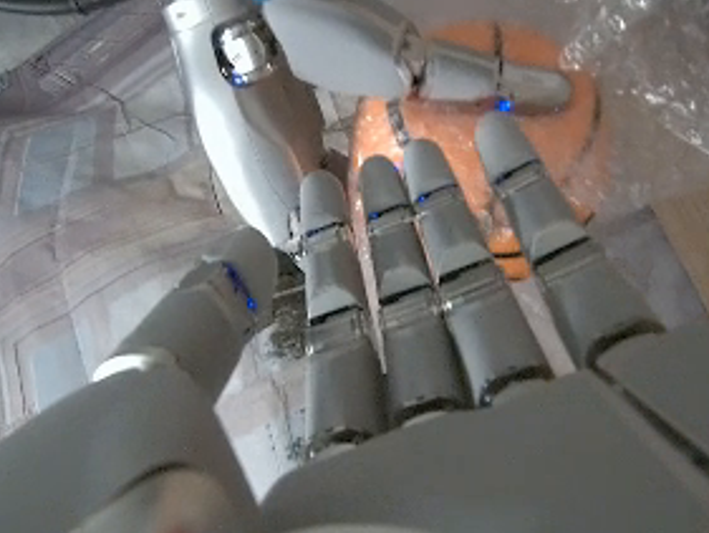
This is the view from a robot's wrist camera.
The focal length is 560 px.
Query: If you measured straight from point (36, 94) to point (18, 215) with a ruler, what would you get?
Result: 278 mm
Query: Kindly provide the distance between point (193, 59) and point (248, 66).
Result: 25 mm
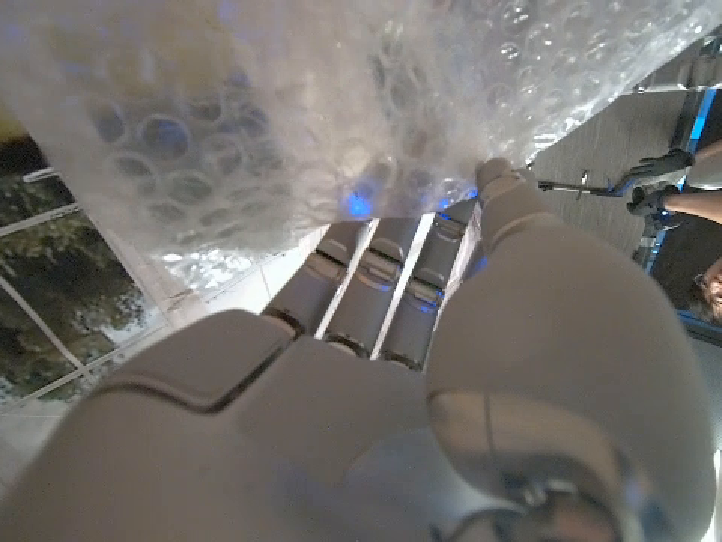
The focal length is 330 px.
Query: If you measured straight from point (23, 214) to point (670, 252) with a ruler, what would you get?
Result: 2143 mm
Query: Kindly provide the distance between point (445, 182) and point (615, 166).
Result: 1953 mm
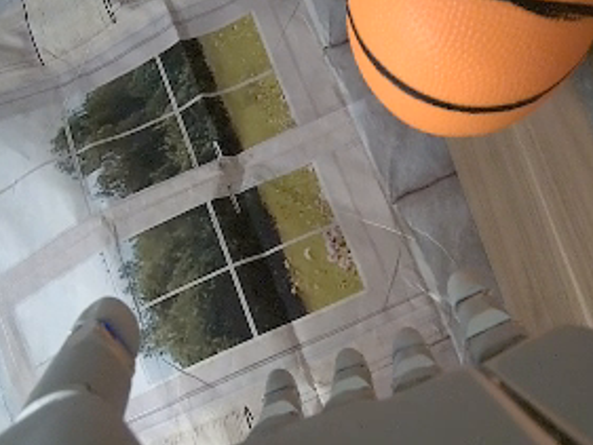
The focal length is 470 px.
Query: If you measured straight from point (366, 201) to point (273, 311) with a ruler, what would you get?
Result: 151 mm
Query: Kindly provide the distance between point (534, 317) and point (328, 161).
Result: 253 mm
